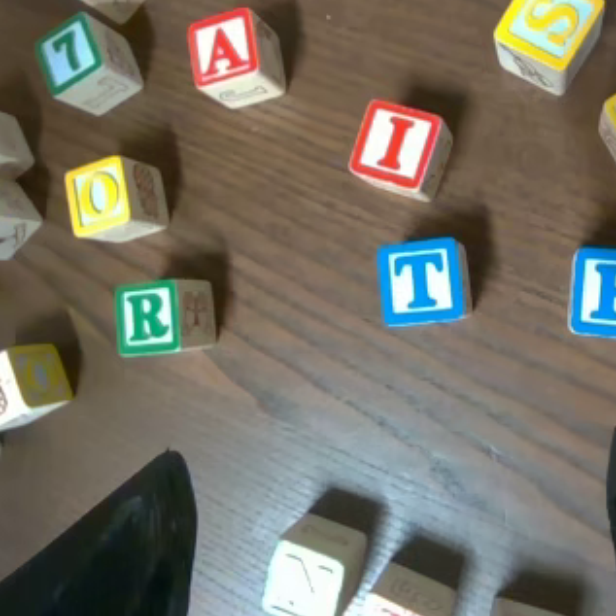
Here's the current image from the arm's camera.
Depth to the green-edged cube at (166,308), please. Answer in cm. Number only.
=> 25.9
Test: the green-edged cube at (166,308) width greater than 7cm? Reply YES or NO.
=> NO.
